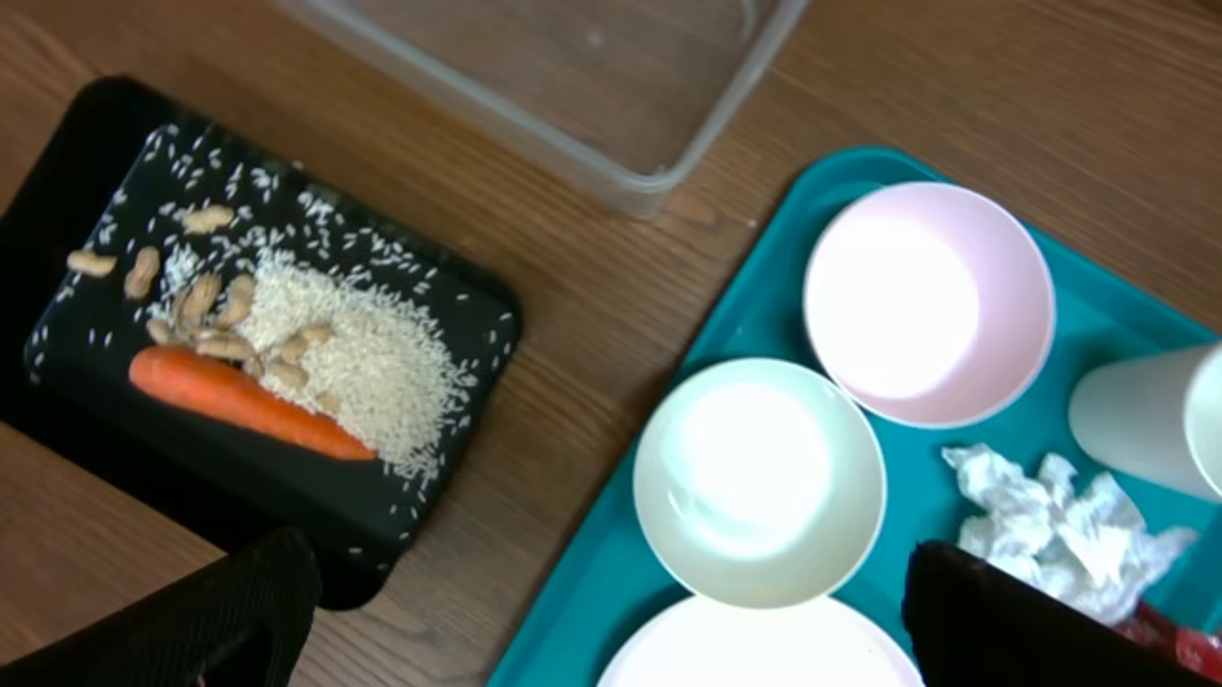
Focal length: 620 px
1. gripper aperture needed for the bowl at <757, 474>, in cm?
Approximately 11.9 centimetres
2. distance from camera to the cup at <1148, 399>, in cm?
Approximately 27.6 centimetres
